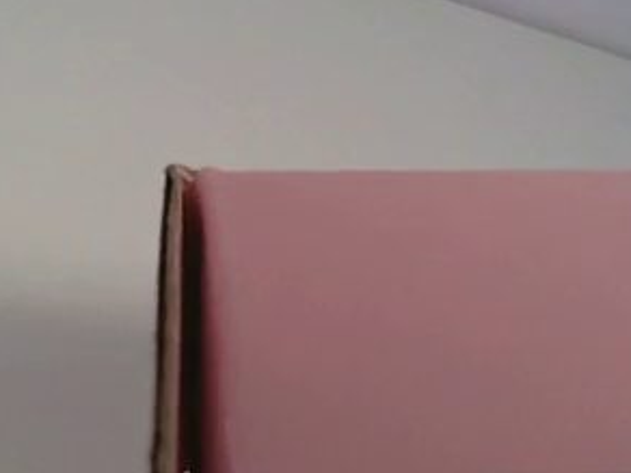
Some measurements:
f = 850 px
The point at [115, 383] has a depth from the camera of 0.266 m.
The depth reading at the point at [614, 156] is 0.563 m.
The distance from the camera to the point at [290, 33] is 0.485 m.
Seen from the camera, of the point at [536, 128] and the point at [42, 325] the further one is the point at [536, 128].
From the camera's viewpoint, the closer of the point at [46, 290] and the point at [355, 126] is the point at [46, 290].
